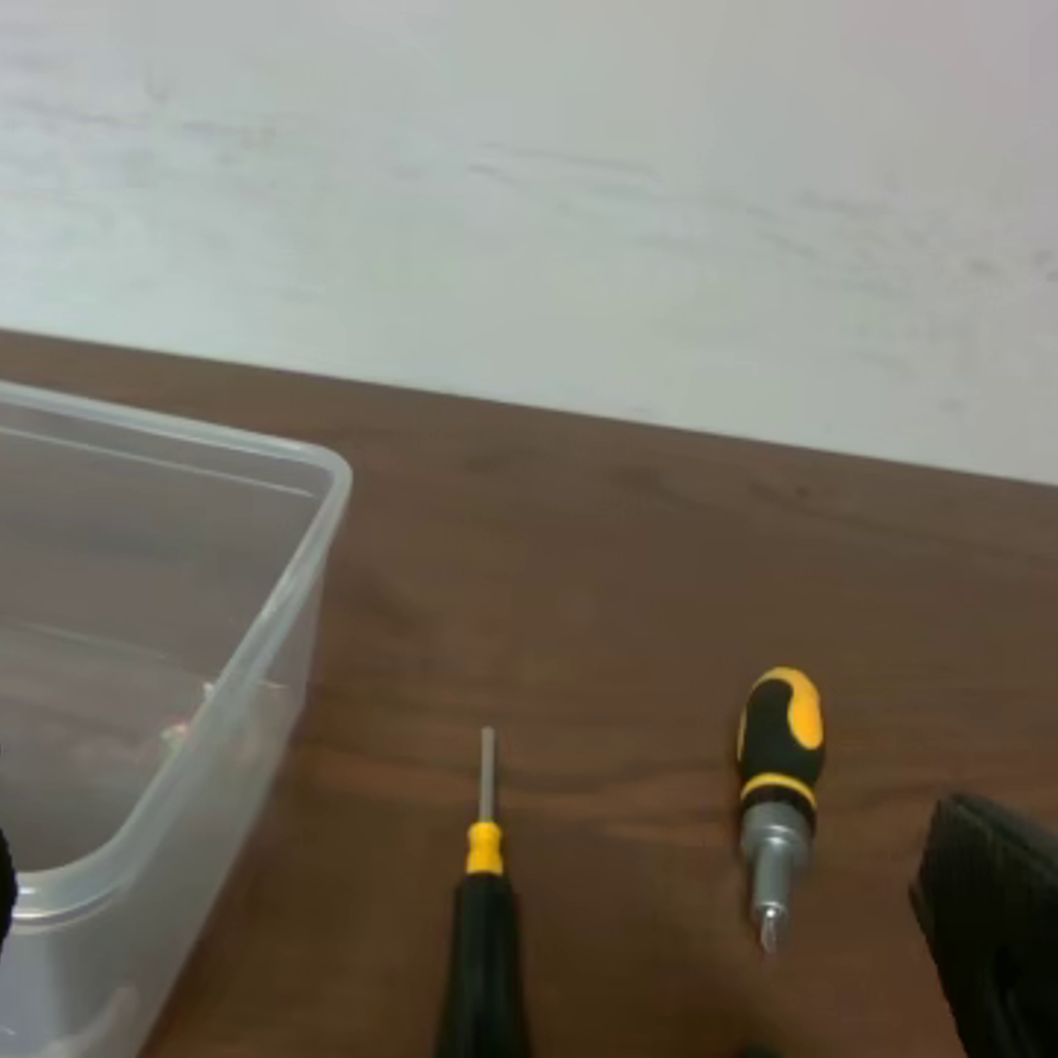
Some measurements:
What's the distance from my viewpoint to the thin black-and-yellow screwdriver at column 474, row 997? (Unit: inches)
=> The depth is 10.1 in.
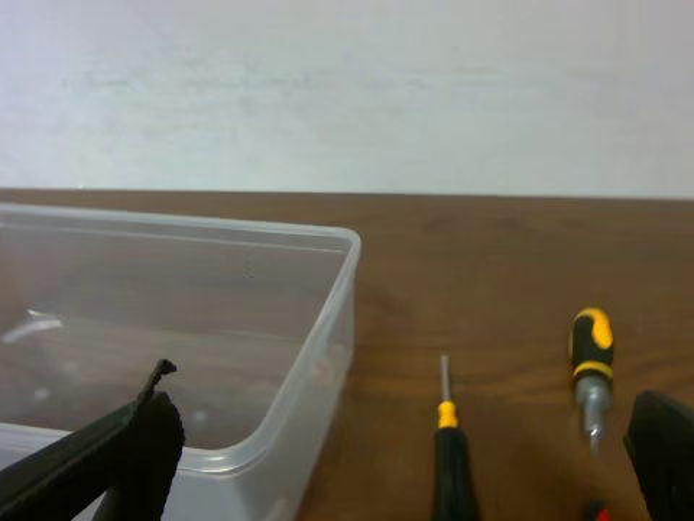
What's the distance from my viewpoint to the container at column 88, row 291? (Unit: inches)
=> The depth is 14.3 in.
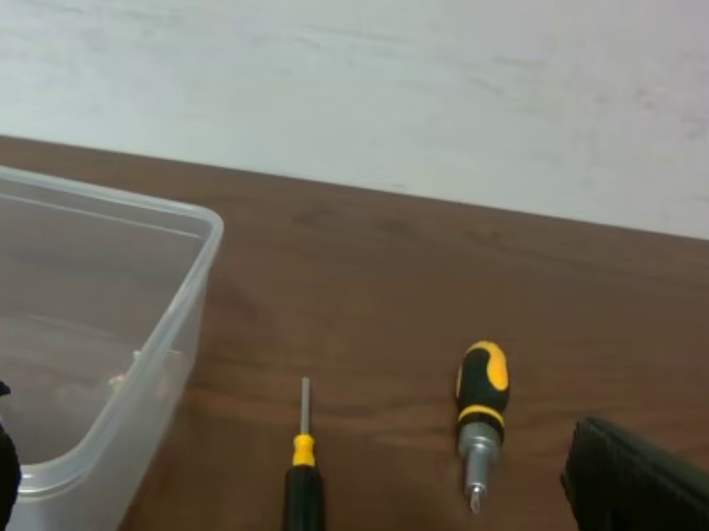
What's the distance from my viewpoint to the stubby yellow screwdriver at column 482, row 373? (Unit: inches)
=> The depth is 13.5 in.
